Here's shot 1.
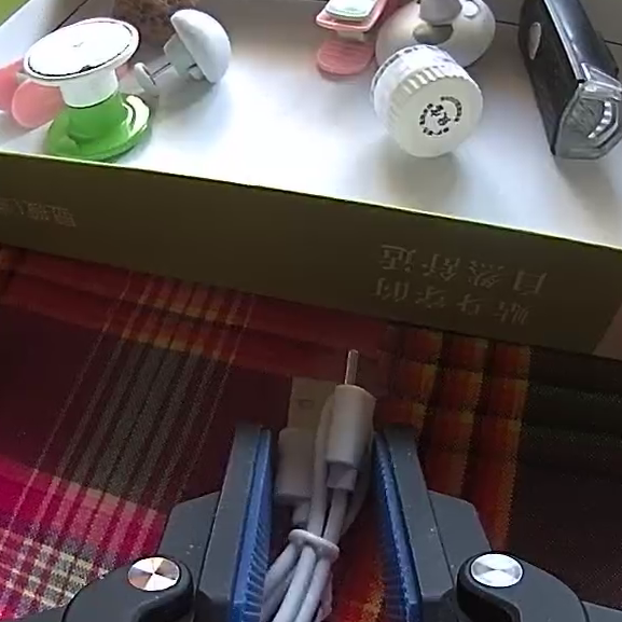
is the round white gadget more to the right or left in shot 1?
right
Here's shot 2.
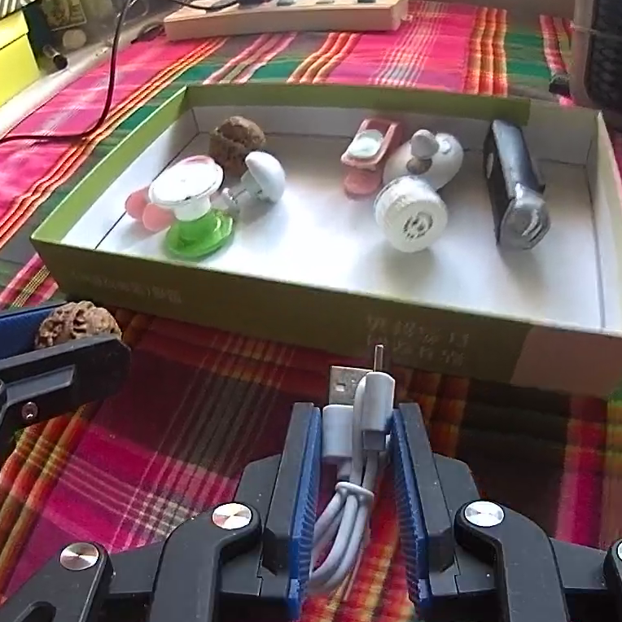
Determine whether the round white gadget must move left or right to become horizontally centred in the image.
left
